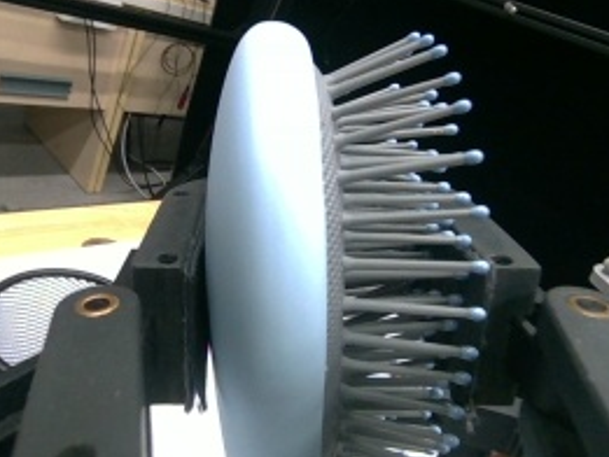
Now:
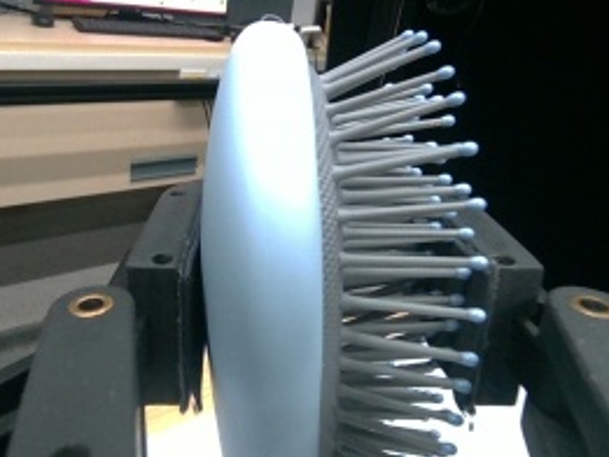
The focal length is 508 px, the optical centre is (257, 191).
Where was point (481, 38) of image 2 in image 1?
[351, 23]
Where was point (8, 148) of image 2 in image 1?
out of view
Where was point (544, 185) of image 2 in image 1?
hidden
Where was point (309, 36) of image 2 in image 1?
out of view
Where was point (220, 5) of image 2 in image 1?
out of view
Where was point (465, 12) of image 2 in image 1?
out of view
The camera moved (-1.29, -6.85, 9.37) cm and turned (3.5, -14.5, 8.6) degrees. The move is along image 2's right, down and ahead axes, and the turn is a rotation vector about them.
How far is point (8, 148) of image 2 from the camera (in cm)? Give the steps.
Same point in image 1: out of view, so can't triangulate
Estimated depth ≈ 124.4 cm
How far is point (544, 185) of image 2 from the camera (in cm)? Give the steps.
Same point in image 1: hidden, so can't triangulate
Estimated depth ≈ 119.5 cm
